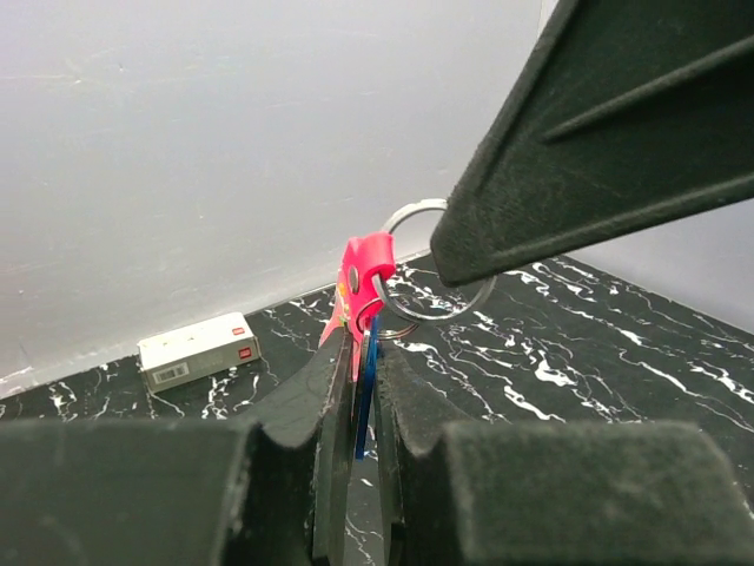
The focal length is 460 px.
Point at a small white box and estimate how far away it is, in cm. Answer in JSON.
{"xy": [184, 354], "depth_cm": 46.3}
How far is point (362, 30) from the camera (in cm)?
55.8
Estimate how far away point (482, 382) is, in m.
0.459
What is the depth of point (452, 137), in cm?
69.6
